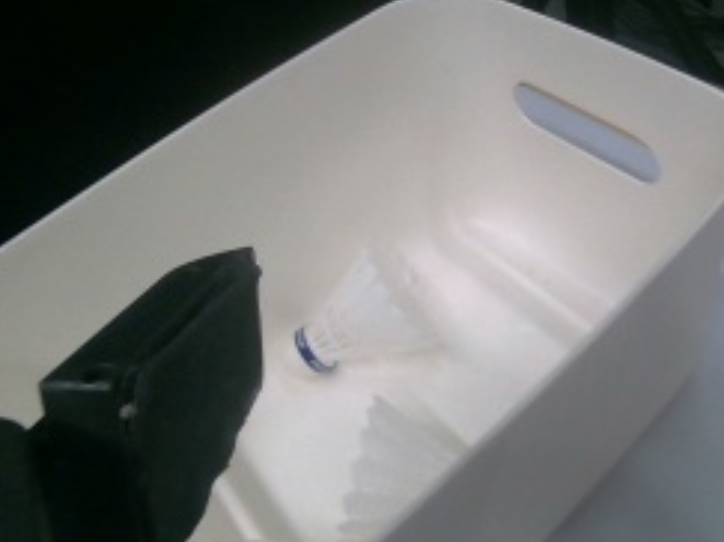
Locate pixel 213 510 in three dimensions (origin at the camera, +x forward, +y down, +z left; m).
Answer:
(0.322, 0.114, 0.069)

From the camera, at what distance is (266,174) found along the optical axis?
303 millimetres

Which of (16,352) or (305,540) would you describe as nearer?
(16,352)

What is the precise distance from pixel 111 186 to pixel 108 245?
0.03m

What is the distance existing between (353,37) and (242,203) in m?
0.09

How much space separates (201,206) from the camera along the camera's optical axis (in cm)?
29.3

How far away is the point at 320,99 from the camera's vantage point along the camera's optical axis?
0.30 meters

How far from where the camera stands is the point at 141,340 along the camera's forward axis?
72 mm

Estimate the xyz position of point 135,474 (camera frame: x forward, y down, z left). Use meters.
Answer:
(0.068, 0.020, 0.022)

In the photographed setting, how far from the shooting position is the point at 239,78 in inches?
49.44

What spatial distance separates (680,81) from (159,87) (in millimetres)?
1111

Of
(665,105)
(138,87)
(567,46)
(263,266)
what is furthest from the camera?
(138,87)

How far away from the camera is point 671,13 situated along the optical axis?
1246mm

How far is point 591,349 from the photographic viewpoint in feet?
0.54

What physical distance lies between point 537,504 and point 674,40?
134.4cm

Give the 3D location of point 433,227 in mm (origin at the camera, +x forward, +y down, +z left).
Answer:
(377, -25, -43)

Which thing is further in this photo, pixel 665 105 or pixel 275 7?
pixel 275 7

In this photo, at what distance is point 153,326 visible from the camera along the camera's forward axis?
7.5 cm

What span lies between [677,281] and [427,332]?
0.17 meters

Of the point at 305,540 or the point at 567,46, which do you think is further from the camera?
the point at 305,540

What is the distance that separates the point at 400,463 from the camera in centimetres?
31.2

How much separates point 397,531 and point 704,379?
8.12 inches

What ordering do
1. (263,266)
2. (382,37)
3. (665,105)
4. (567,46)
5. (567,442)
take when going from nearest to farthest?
(567,442)
(665,105)
(567,46)
(382,37)
(263,266)
